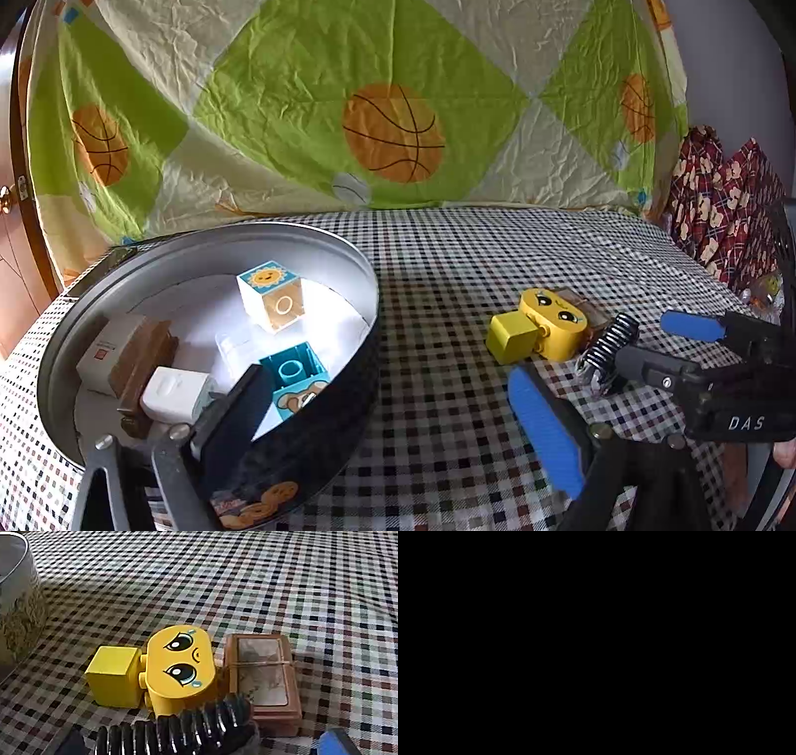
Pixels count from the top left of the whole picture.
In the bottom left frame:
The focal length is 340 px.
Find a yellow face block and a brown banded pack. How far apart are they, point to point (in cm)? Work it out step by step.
Yellow face block: pixel (163, 673), depth: about 18.1 cm
Brown banded pack: pixel (266, 678), depth: about 19.1 cm
Gap in the image plane: about 5.7 cm
Depth gap = 19.1 - 18.1 = 1.0 cm
Straight-line distance = sqrt(gap in the image plane^2 + depth gap^2) = sqrt(5.7^2 + 1.0^2) = 5.8 cm
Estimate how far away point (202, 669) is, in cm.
18.1
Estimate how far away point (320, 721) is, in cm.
18.2
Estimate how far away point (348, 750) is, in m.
0.092
